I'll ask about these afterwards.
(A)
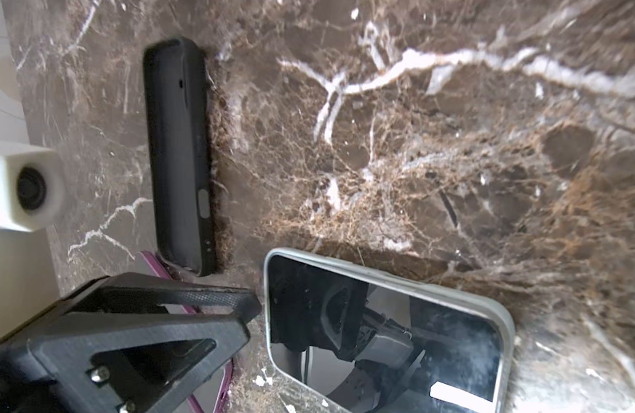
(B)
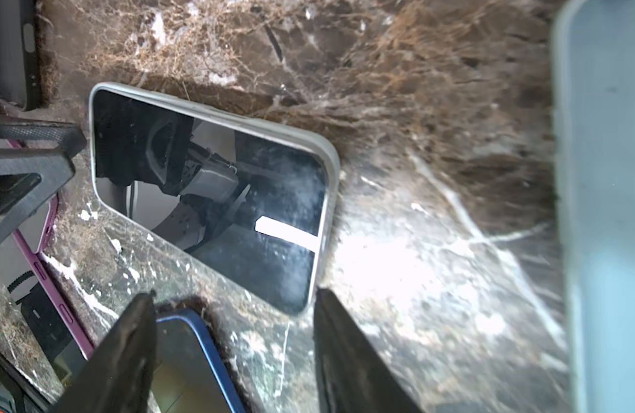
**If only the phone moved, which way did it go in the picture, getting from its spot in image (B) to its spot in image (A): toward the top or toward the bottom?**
toward the bottom

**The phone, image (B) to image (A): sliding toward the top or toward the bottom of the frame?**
toward the bottom

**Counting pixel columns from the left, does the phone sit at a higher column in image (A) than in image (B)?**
yes

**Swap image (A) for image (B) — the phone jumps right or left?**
left

